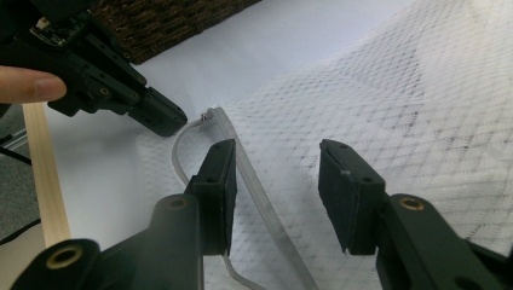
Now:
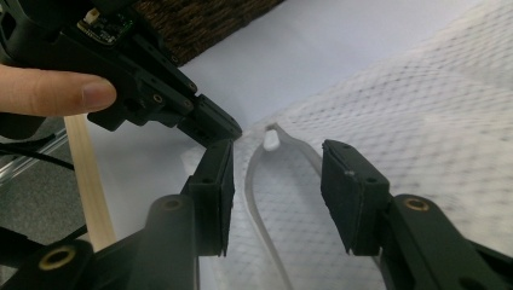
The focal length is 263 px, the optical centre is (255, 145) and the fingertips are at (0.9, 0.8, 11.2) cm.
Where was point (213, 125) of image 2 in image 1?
[158, 113]
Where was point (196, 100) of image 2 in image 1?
[144, 92]
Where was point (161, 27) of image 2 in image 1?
[120, 28]
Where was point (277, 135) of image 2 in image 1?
[212, 124]
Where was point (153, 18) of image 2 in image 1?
[112, 20]
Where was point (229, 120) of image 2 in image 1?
[175, 109]
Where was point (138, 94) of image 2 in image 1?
[86, 88]
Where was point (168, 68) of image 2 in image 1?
[119, 64]
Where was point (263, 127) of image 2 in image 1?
[204, 116]
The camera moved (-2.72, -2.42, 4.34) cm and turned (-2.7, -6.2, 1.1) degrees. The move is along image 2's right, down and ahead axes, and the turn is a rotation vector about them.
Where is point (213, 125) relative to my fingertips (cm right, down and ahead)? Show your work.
Same point in image 1: (158, 113)
Lens distortion: small
Corrected for the turn = (158, 113) rotated by (2.7, 6.2, -1.1) degrees = (188, 103)
Parallax in x = 188 - 213 = -25 px
Pixels from centre = 188 - 255 = -67 px
Depth = (focal length · move right - pixels from centre · move ahead) / parallax = (263 · (-2.72) - (-67) · 4.34) / (-25) = (-715.36 - (-290.78)) / (-25) = -424.58 / (-25) = 17.0 cm
Right of the camera = (x - centre x) · depth / focal length = (213 - 255) · 17.0 / 263 = -2.7 cm
Down from the camera = (y - centre y) · depth / focal length = (125 - 145) · 17.0 / 263 = -1.3 cm
From the fingertips = (right, down, depth) - fingertips = (-2.7, -1.3, 17.0) - (0.9, 0.8, 11.2) = (-3.6, -2.1, 5.8) cm
Would closing now pinch that exact spot? no
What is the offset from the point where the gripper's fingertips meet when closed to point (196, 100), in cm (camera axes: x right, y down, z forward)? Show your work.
Same point in image 1: (144, 92)
Lens distortion: small
Corrected for the turn = (144, 92) rotated by (2.7, 6.2, -1.1) degrees = (174, 83)
Parallax in x = 174 - 196 = -22 px
Pixels from centre = 174 - 255 = -81 px
Depth = (focal length · move right - pixels from centre · move ahead) / parallax = (263 · (-2.72) - (-81) · 4.34) / (-22) = (-715.36 - (-351.54)) / (-22) = -363.82 / (-22) = 16.5 cm
Right of the camera = (x - centre x) · depth / focal length = (196 - 255) · 16.5 / 263 = -3.7 cm
Down from the camera = (y - centre y) · depth / focal length = (100 - 145) · 16.5 / 263 = -2.8 cm
From the fingertips = (right, down, depth) - fingertips = (-3.7, -2.8, 16.5) - (0.9, 0.8, 11.2) = (-4.6, -3.6, 5.3) cm
Would closing now pinch that exact spot? no
